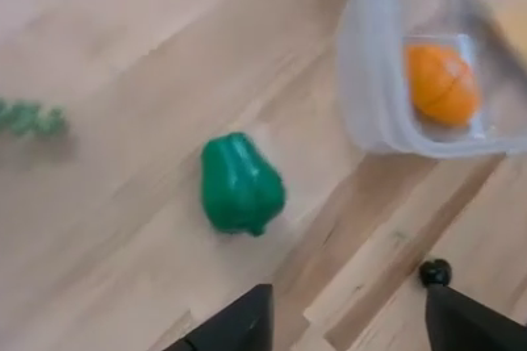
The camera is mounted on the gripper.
* **viewer distance to the green toy pepper @ (242, 187) (inches):** 8.9
* **gripper opening for the green toy pepper @ (242, 187) (inches):** 1.7
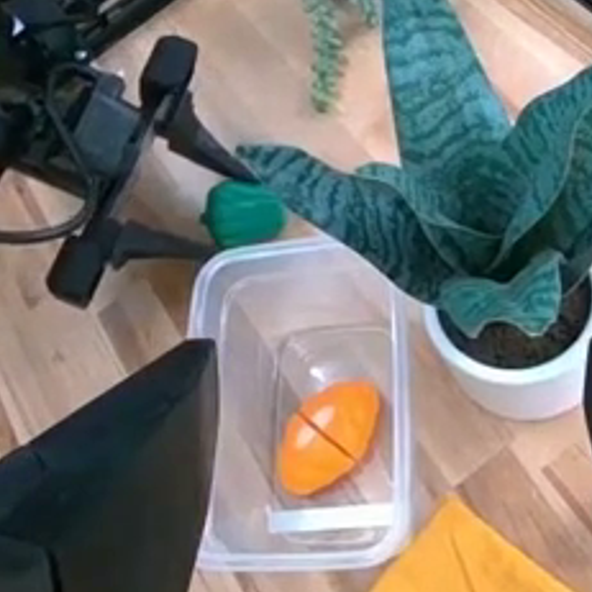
* **viewer distance to the orange toy fruit @ (326, 431) (inches):** 18.5
* **gripper opening for the orange toy fruit @ (326, 431) (inches):** 1.7
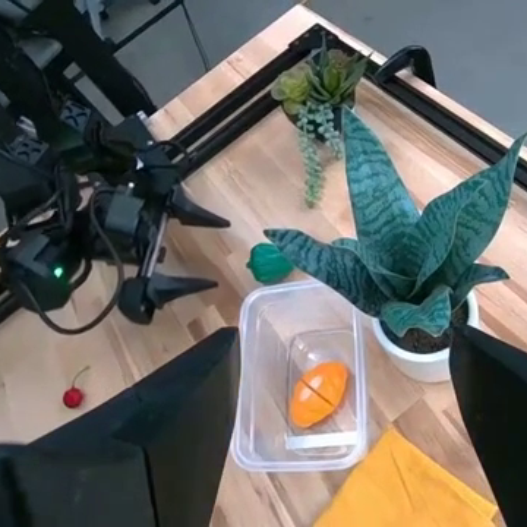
* **viewer distance to the white pot @ (425, 366) (inches):** 16.6
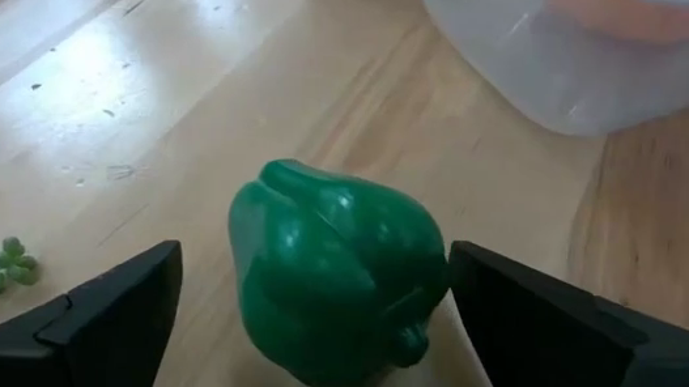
* **viewer distance to the green toy pepper @ (340, 262) (inches):** 3.2
